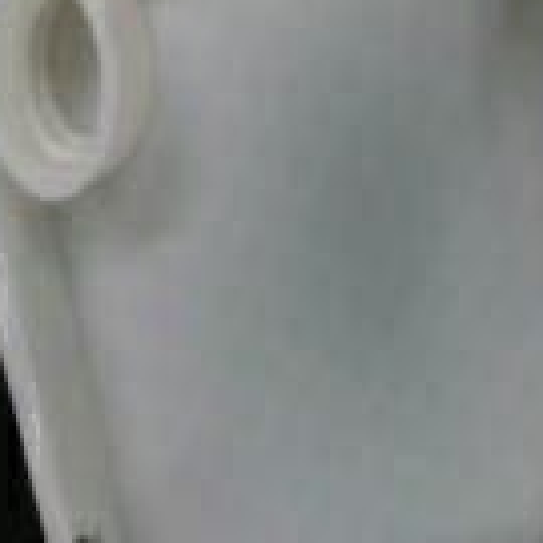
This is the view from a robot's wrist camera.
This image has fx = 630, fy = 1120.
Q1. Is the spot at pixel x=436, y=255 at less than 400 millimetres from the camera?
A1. yes

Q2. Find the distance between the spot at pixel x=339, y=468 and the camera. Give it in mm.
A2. 181 millimetres

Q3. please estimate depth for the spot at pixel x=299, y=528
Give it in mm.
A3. 186 millimetres

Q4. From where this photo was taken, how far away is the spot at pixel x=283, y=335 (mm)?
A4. 178 millimetres

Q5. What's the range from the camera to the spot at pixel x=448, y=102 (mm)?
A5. 163 millimetres

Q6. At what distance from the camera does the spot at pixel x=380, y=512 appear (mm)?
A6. 182 millimetres

